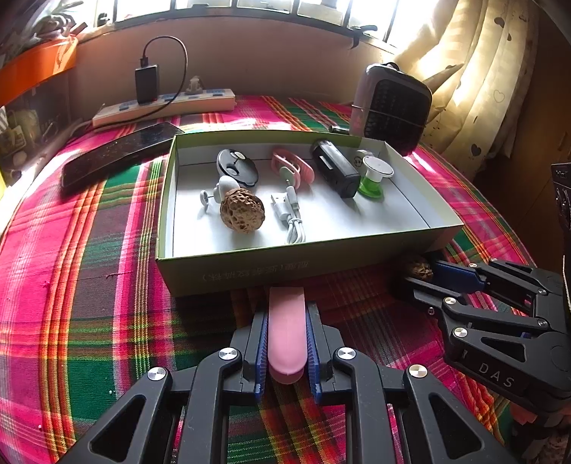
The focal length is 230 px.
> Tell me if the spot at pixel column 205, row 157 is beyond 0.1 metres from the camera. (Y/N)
Y
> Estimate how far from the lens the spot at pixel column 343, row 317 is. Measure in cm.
13.3 centimetres
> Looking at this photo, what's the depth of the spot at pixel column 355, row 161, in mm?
249 millimetres
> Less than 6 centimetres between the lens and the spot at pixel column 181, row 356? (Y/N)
N
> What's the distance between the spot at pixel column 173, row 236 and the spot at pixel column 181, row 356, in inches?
3.2 inches
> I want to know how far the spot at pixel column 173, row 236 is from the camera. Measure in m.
0.149 metres
